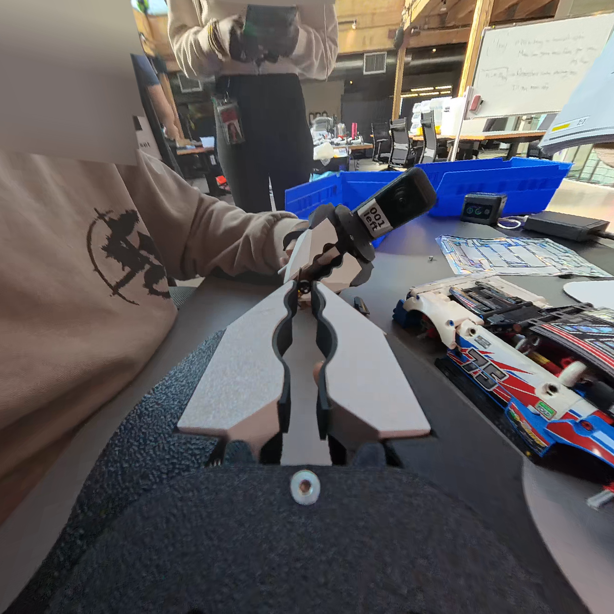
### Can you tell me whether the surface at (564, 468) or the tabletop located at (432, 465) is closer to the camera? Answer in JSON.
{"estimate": "tabletop located at (432, 465)"}

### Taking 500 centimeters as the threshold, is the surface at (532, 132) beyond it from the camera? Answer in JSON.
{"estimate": false}

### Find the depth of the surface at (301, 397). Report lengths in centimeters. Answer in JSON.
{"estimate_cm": 22.9}

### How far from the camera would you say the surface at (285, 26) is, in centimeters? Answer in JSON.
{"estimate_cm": 58.1}

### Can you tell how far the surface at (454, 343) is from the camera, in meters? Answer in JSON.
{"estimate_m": 0.228}

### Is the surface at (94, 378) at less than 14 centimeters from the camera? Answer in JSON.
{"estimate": false}

